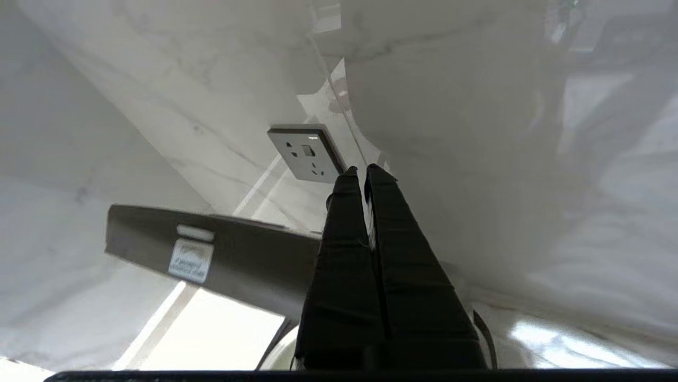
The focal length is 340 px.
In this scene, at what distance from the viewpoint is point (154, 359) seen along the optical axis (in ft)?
2.303

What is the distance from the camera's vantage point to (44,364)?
0.627 m

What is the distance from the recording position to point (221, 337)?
665mm

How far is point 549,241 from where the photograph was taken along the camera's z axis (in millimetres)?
392

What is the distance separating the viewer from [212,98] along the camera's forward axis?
49.0cm

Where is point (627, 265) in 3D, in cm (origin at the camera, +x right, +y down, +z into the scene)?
(30.7, 7.9, 36.5)

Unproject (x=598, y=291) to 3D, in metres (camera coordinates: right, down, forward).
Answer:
(0.316, 0.123, 0.419)

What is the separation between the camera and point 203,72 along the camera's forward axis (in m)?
0.450

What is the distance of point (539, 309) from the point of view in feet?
1.561

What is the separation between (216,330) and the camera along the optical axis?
2.228ft

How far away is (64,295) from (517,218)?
0.786 metres

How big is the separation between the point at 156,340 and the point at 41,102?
1.673ft

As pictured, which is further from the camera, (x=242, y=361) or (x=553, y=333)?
(x=242, y=361)

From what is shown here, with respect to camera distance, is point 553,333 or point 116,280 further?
point 116,280

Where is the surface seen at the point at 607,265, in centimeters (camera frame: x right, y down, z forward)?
(29.4, 8.1, 37.7)

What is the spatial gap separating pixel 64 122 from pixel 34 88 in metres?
0.066

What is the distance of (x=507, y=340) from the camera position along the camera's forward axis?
470 mm

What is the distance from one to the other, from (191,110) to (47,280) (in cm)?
42.1

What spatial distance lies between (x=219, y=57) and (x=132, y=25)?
0.450ft

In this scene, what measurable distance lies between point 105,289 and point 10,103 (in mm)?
378
